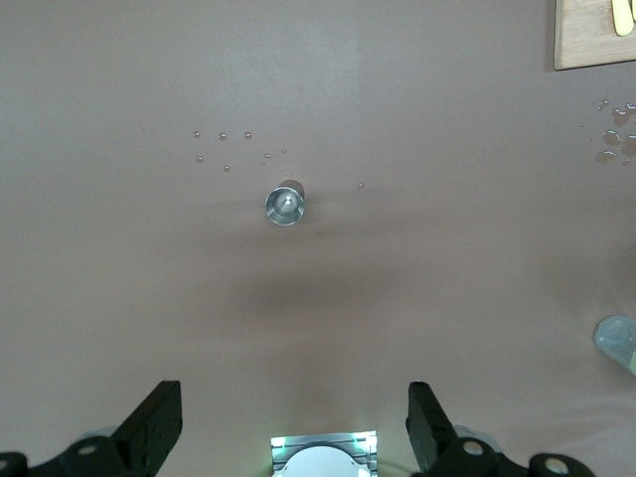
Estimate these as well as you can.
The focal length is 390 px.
- Point column 7, row 226 — depth, in cm? Answer in JSON.
- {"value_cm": 58.5}
- In terms of depth, which comes first from the camera: point column 28, row 206 or point column 127, row 437? Answer in JSON.
- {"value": "point column 127, row 437"}
- Farther one, point column 171, row 138 or point column 276, row 356? Answer in JSON.
- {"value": "point column 276, row 356"}
- Judge whether point column 63, row 115 lies more than 29cm away from the camera. Answer in JSON.
- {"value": true}
- Estimate the distance that separates point column 63, row 115 and point column 127, row 437. Use cm. Answer in JSON.
- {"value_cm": 58.4}
- What's the distance from my viewpoint to point column 213, row 303, in cm? Answer in JSON.
- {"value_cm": 63.0}
